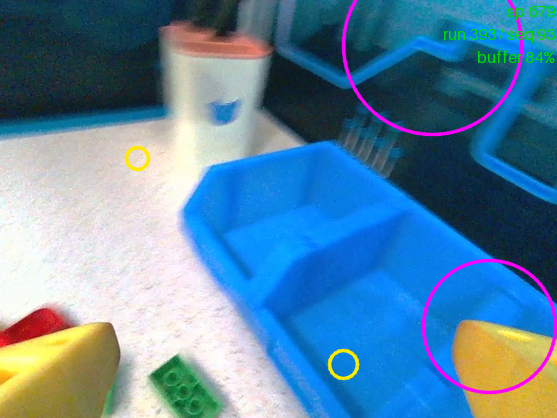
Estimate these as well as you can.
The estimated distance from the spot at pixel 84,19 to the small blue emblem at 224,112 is 327 mm.
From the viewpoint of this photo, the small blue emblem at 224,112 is 508 mm away.
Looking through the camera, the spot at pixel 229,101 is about 497 mm away.
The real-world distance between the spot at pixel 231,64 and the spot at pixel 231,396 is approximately 401 mm.
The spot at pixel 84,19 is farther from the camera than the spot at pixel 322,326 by 196 mm.
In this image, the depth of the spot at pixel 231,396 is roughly 318 mm.
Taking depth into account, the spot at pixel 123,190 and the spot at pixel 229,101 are 208 mm apart.
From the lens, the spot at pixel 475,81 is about 460 mm away.
